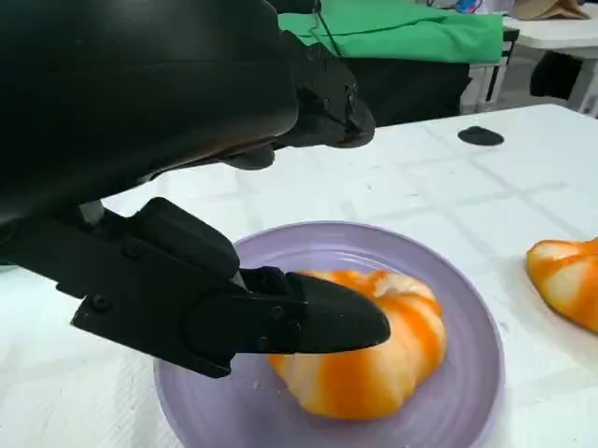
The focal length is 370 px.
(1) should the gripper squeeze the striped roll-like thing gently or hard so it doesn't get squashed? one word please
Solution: gently
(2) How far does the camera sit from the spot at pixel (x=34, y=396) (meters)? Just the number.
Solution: 0.217
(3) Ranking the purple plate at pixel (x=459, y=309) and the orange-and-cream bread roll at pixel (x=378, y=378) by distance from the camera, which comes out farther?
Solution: purple plate
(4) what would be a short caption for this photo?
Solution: black gripper reaching over a plate
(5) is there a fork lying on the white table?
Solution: no, there's no fork to be seen on the table.
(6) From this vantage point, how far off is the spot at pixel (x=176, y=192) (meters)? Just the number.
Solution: 0.400
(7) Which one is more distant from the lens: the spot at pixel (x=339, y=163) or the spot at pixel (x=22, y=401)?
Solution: spot at pixel (x=339, y=163)
